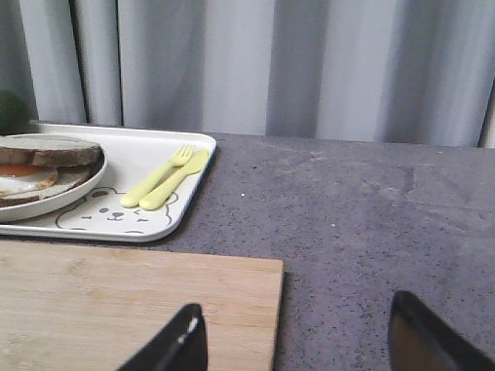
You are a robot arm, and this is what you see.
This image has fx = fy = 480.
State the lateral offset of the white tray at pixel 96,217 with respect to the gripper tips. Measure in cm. The lateral move that lines the hand up with the white tray at pixel 96,217 is 20.9 cm left.
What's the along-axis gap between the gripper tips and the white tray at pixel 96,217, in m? To be level with the white tray at pixel 96,217, the gripper must still advance 0.365 m.
